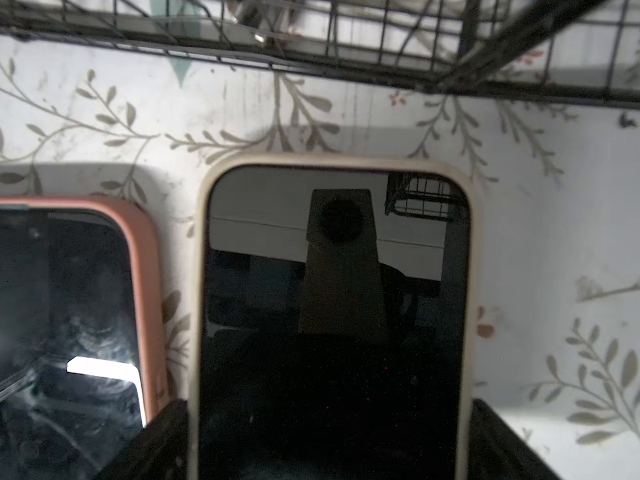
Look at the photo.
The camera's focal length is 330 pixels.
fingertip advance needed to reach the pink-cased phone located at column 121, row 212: 0.02 m
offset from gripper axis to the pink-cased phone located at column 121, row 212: 0.06 m to the left; 0.05 m up
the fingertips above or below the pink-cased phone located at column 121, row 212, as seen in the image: below
